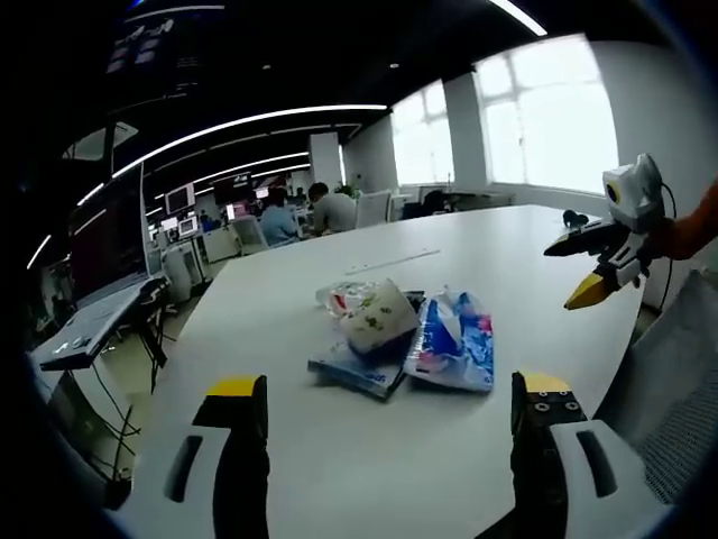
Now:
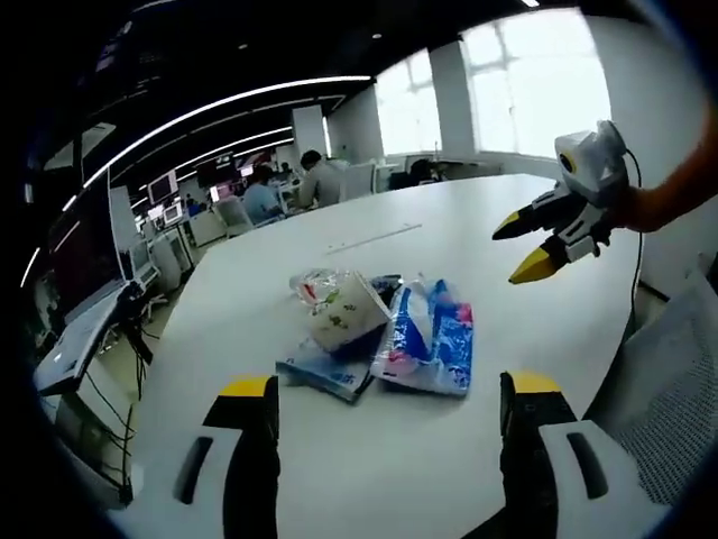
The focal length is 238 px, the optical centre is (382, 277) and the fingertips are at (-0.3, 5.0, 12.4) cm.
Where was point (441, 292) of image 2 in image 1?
[464, 304]
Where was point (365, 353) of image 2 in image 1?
[397, 354]
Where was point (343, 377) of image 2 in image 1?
[375, 377]
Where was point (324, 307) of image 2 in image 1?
[361, 310]
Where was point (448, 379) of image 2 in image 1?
[477, 375]
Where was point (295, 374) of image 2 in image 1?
[327, 373]
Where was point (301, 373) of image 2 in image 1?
[334, 371]
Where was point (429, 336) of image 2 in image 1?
[458, 336]
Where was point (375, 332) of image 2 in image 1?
[406, 336]
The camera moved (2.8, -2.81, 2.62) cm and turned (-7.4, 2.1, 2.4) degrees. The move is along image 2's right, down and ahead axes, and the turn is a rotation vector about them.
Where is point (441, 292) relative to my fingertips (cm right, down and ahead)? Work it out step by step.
Same point in image 1: (464, 304)
Lens distortion: small
Corrected for the turn = (464, 304) rotated by (7.4, -2.1, -2.4) degrees = (454, 270)
Disparity in y = 270 - 292 = -22 px
Pixels from centre = 270 - 277 = -7 px
Depth = (focal length * move down - pixels from centre * move ahead) / disparity = (238 * (-2.81) - (-7) * 2.62) / (-22) = (-668.78 - (-18.34)) / (-22) = -650.44 / (-22) = 29.6 cm
Right of the camera ≈ 7.5 cm
Down from the camera ≈ 2.0 cm
Offset = (right, down, depth) - fingertips = (7.5, 2.0, 29.6) - (-0.3, 5.0, 12.4) = (7.8, -3.0, 17.2) cm
Between the fingers? no
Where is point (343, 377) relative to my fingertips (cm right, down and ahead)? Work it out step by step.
Same point in image 1: (375, 377)
Lens distortion: small
Corrected for the turn = (375, 377) rotated by (7.4, -2.1, -2.4) degrees = (370, 343)
Disparity in y = 343 - 377 = -34 px
Pixels from centre = 343 - 277 = 66 px
Depth = (focal length * move down - pixels from centre * move ahead) / disparity = (238 * (-2.81) - 66 * 2.62) / (-34) = (-668.78 - 172.92) / (-34) = -841.7 / (-34) = 24.8 cm
Right of the camera ≈ -4.4 cm
Down from the camera ≈ 11.3 cm
Offset = (right, down, depth) - fingertips = (-4.4, 11.3, 24.8) - (-0.3, 5.0, 12.4) = (-4.1, 6.3, 12.4) cm
Between the fingers? no
